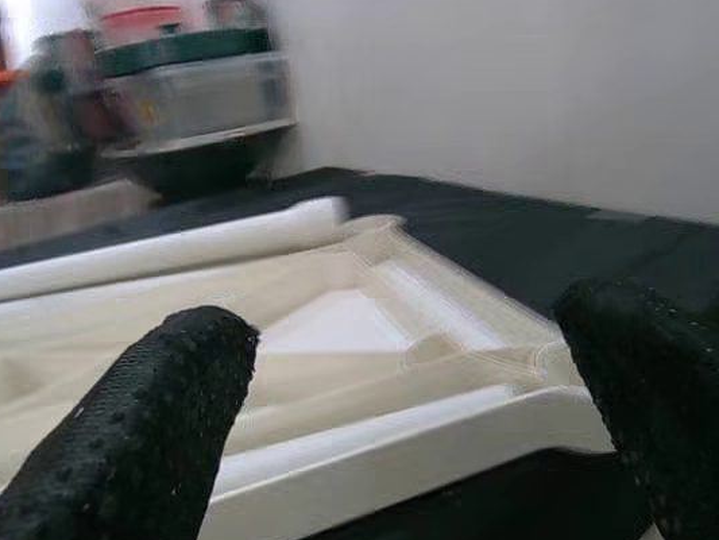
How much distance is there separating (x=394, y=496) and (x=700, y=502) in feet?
0.55

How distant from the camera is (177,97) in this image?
39.51 inches

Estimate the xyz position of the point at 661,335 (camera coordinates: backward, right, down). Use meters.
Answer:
(-0.073, 0.042, 0.009)

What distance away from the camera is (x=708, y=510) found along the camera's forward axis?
64 millimetres

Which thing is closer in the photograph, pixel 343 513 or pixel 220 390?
pixel 220 390

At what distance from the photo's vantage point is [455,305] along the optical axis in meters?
0.39

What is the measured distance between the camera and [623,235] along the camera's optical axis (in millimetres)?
553

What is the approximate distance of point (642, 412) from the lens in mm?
76

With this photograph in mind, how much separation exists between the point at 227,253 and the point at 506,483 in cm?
36.0

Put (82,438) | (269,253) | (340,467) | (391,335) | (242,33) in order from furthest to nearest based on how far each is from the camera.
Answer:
(242,33) → (269,253) → (391,335) → (340,467) → (82,438)

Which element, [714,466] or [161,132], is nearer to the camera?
[714,466]

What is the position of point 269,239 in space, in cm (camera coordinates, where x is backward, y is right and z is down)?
(-52.5, -8.7, -2.9)

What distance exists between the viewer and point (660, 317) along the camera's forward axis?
2.99 inches

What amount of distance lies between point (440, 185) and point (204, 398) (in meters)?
0.79

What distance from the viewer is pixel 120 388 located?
0.07 meters

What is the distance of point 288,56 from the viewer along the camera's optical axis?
110.7 centimetres

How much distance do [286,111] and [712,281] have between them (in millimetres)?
902

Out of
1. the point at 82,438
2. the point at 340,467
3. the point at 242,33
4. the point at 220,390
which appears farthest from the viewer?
the point at 242,33

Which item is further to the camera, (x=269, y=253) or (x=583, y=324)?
(x=269, y=253)

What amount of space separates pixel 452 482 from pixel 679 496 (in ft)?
0.57

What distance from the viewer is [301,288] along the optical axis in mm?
484

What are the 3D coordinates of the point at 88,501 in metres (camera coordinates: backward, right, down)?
(-0.056, -0.028, 0.024)
